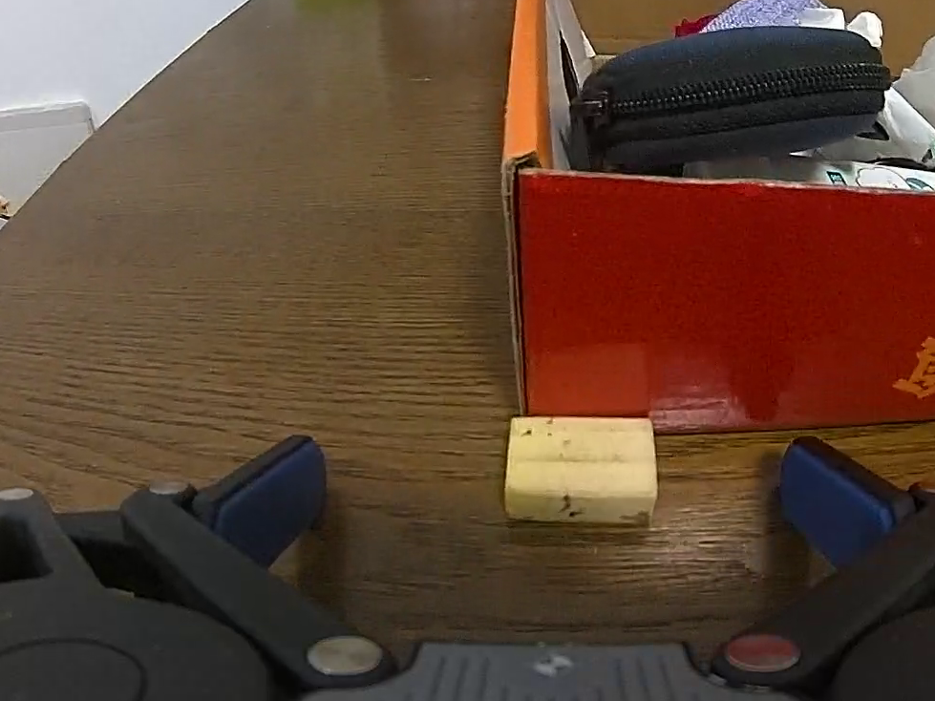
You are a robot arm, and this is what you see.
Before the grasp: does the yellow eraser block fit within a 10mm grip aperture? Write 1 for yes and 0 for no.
0
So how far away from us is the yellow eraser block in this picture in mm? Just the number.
146
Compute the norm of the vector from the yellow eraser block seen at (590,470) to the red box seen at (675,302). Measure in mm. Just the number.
40
